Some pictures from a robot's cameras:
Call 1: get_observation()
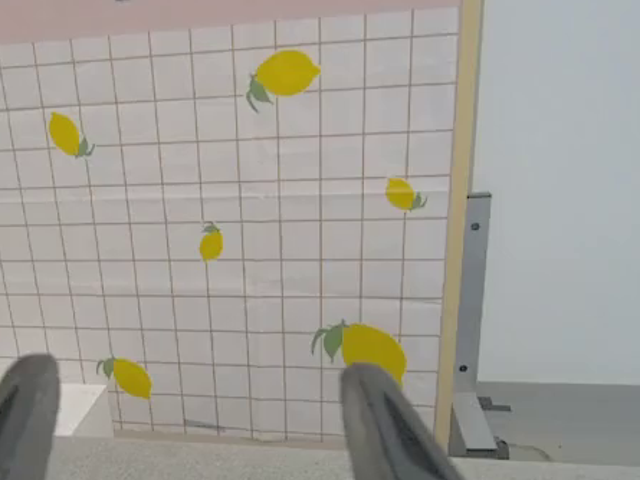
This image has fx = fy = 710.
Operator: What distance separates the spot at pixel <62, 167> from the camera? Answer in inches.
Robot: 34.0 inches.
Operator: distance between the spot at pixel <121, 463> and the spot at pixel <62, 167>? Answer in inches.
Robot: 21.5 inches.
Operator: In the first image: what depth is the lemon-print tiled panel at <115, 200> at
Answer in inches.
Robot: 34.4 inches.
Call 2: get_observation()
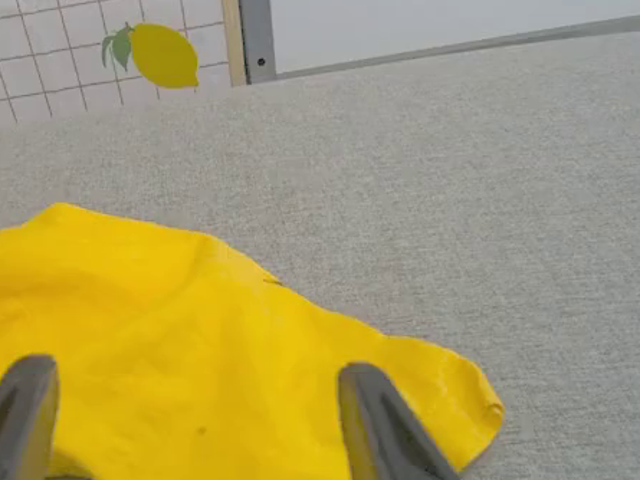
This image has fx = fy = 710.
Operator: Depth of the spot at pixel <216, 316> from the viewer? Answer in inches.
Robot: 8.0 inches.
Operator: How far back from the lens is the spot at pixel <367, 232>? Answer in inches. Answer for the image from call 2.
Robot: 11.1 inches.
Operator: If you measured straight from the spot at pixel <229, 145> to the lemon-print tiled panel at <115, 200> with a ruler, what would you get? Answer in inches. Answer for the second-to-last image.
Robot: 6.3 inches.
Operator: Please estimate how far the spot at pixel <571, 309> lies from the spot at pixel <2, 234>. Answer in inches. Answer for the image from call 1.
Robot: 31.3 inches.
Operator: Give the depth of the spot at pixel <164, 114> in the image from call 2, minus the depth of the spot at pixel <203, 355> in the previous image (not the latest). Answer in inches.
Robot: -21.2 inches.
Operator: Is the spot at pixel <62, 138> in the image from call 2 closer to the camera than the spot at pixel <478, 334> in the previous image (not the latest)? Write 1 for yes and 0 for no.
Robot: 1
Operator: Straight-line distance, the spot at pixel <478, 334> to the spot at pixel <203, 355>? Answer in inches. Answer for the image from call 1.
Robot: 15.8 inches.
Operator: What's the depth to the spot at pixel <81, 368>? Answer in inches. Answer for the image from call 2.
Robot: 7.3 inches.
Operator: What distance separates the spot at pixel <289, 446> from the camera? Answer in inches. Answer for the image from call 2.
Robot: 6.9 inches.
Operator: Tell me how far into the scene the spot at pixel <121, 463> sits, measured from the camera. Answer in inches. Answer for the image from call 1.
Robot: 16.2 inches.
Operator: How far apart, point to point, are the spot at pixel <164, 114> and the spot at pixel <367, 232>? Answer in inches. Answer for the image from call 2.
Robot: 6.5 inches.
